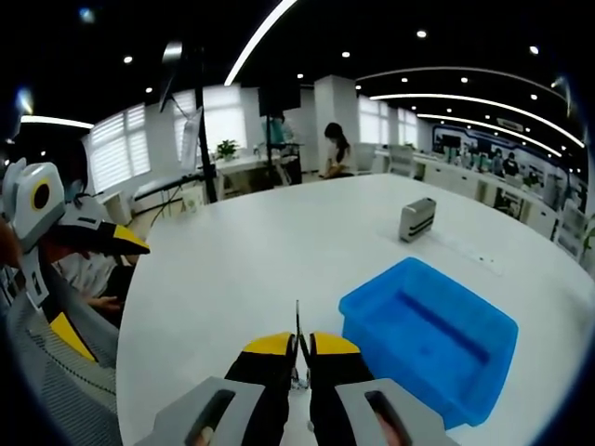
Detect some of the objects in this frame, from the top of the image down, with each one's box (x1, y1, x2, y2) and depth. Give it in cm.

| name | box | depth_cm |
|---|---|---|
| black monitor | [258, 82, 301, 116] | 149.9 |
| white window blind | [173, 86, 247, 160] | 362.4 |
| white window blind | [359, 97, 390, 144] | 468.8 |
| white window blind | [398, 109, 418, 148] | 487.9 |
| black monitor | [442, 135, 461, 148] | 364.2 |
| green potted plant | [217, 140, 239, 161] | 280.1 |
| white office chair | [353, 143, 377, 176] | 214.7 |
| white office chair | [388, 145, 414, 177] | 250.2 |
| gray metal box | [399, 198, 436, 243] | 31.5 |

